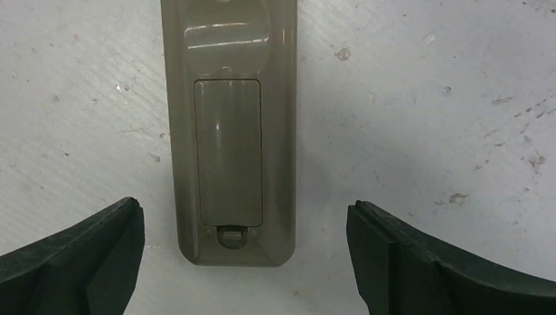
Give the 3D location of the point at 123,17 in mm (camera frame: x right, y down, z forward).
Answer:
(-62, -56, 154)

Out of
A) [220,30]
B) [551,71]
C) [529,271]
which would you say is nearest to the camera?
[220,30]

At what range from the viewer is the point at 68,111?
0.539 ft

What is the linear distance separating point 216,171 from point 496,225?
0.122 metres

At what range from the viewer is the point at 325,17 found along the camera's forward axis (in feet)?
0.502

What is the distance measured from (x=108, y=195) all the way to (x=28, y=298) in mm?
108

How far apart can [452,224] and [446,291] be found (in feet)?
0.334

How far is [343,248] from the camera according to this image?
17.8cm

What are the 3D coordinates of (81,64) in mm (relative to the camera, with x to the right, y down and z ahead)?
(-82, -39, 159)

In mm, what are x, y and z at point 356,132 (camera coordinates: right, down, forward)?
(32, -10, 164)

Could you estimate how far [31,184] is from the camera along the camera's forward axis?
0.568 ft

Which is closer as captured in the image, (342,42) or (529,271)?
(342,42)

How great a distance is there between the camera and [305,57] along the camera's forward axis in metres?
0.157

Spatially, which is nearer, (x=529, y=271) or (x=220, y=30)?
(x=220, y=30)

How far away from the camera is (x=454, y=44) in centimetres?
15.5

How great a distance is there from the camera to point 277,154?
147 millimetres

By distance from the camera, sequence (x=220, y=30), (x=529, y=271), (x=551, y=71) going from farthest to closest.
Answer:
1. (x=529, y=271)
2. (x=551, y=71)
3. (x=220, y=30)

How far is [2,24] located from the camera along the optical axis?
0.156 meters

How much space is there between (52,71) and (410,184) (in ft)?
0.521

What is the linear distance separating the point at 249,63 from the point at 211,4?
0.93 inches

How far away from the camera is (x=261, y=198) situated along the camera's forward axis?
0.150 metres

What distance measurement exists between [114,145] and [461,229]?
15.5 centimetres
